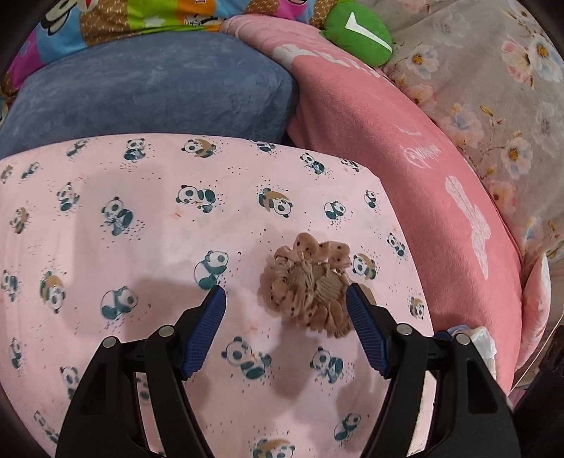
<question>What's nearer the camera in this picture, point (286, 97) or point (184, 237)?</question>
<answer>point (184, 237)</answer>
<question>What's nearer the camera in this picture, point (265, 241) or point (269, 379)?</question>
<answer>point (269, 379)</answer>
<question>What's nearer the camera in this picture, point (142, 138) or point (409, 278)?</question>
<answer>point (142, 138)</answer>
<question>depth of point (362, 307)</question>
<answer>3.7 inches</answer>
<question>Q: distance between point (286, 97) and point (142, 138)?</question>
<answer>15.0 inches</answer>
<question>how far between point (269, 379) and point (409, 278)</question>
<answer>8.3 inches</answer>
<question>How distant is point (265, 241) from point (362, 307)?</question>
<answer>4.3 inches</answer>
